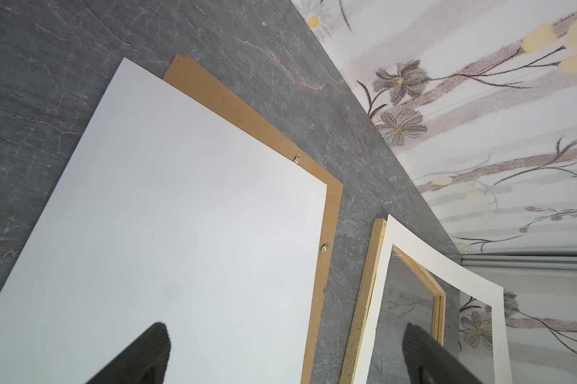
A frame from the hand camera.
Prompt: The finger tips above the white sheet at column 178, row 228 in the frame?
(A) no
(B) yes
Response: A

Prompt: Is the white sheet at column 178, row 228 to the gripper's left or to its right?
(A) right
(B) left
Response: B

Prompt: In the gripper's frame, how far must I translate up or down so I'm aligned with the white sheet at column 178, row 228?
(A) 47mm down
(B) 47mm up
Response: A

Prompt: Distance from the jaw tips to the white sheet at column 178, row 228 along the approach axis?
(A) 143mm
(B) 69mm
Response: A

